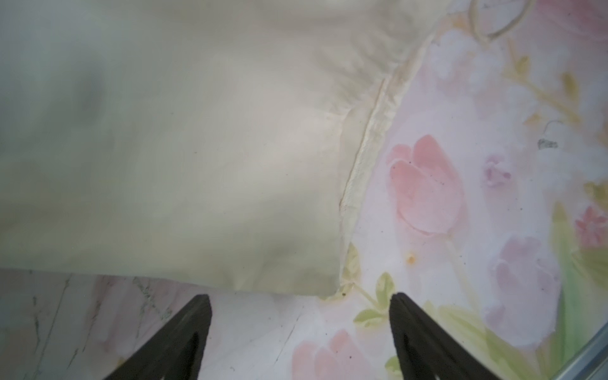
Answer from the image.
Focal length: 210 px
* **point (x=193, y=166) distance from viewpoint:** 14 centimeters
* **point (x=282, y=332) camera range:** 14 centimeters
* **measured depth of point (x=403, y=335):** 9 centimeters
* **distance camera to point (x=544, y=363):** 16 centimeters
